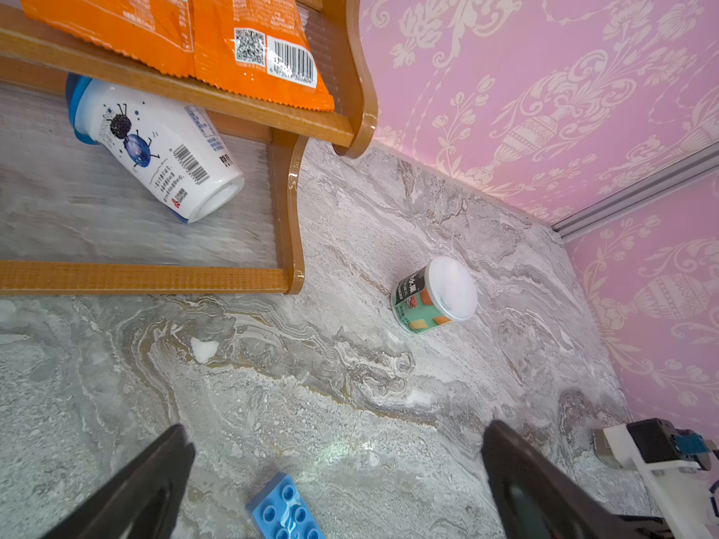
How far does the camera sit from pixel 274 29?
15.9cm

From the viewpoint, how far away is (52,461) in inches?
6.60

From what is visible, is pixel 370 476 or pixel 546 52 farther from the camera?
pixel 546 52

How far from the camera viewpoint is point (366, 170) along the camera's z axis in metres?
0.44

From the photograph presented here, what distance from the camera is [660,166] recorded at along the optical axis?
63.7 cm

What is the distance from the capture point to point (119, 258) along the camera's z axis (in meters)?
0.23

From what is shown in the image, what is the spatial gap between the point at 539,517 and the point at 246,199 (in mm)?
308

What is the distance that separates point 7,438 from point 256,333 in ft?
0.51

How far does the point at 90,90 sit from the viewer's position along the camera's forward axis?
0.18 meters

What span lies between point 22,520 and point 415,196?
1.602 feet

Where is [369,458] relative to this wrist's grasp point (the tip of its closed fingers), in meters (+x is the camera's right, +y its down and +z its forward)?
(0.015, 0.112, 0.183)

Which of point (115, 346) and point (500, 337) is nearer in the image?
point (115, 346)

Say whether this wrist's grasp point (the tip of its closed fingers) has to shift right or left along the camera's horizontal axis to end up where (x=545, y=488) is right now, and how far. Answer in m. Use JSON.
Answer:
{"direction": "right", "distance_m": 0.049}

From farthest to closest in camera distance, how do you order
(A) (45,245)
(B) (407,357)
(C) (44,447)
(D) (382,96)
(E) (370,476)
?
(D) (382,96), (B) (407,357), (E) (370,476), (A) (45,245), (C) (44,447)

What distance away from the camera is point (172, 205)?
22.3 cm

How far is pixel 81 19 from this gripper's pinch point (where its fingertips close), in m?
0.17

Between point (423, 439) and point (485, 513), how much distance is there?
0.10 m

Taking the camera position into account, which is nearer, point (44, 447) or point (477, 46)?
point (44, 447)

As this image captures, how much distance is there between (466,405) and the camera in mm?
369

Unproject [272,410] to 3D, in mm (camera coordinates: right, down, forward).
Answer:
(-73, 109, 247)

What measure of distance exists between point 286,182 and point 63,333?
0.663 ft

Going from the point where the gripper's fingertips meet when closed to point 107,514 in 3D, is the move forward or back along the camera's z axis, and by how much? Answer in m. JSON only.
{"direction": "back", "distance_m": 0.036}

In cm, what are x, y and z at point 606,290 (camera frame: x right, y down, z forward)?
(54.2, 4.4, 70.8)

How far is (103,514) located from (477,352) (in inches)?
16.46

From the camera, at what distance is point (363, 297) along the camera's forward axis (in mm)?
347

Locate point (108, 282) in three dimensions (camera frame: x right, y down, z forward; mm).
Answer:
(-176, 8, 200)

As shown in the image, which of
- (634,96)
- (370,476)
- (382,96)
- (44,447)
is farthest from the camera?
(634,96)
